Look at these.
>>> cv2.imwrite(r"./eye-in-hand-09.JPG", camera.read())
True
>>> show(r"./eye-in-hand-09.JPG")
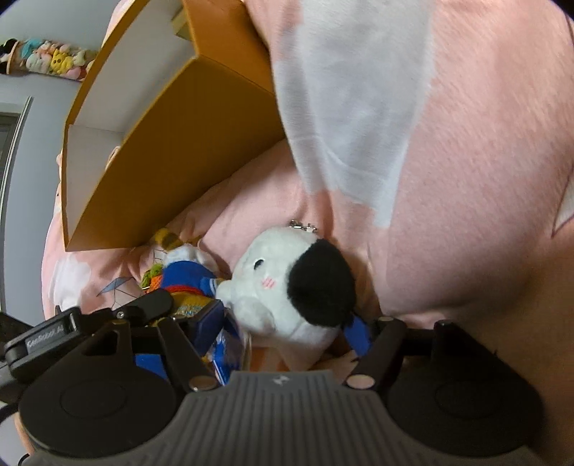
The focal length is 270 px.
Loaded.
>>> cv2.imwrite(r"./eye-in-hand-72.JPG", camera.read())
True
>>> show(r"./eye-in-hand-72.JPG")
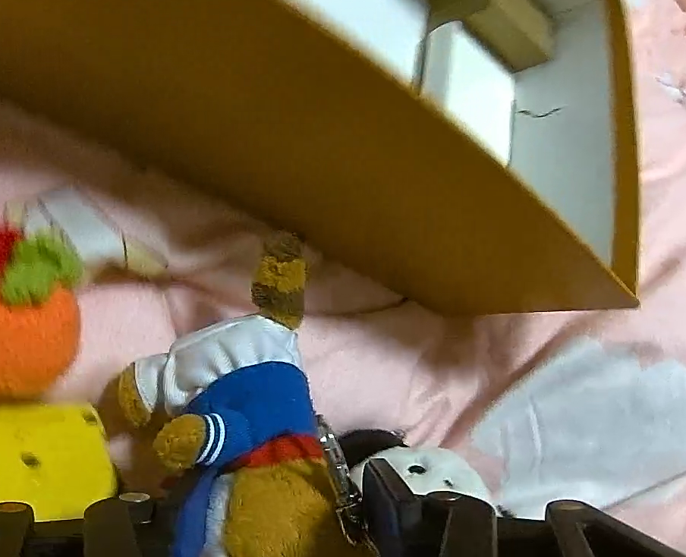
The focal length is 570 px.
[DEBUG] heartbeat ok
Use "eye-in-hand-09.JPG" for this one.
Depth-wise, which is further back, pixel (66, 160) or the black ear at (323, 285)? pixel (66, 160)
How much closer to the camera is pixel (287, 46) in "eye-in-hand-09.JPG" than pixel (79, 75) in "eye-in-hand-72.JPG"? 5 cm
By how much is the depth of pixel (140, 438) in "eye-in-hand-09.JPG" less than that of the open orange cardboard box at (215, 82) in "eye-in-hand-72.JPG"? 12 cm
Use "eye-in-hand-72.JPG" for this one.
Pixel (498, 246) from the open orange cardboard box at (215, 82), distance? approx. 12 cm
